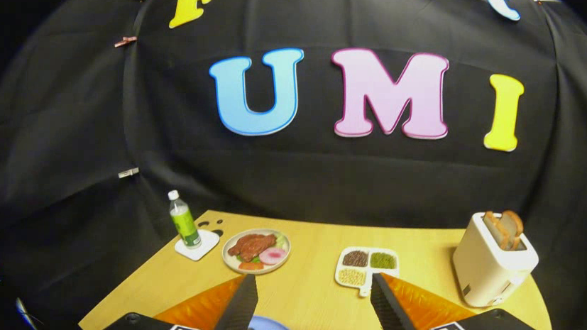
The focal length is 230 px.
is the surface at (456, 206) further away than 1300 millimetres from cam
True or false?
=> false
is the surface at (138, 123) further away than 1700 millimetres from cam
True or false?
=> false
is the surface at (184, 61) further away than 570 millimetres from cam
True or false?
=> true
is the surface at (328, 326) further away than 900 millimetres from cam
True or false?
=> false
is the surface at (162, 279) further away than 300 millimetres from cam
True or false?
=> true
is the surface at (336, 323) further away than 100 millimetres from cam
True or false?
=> true
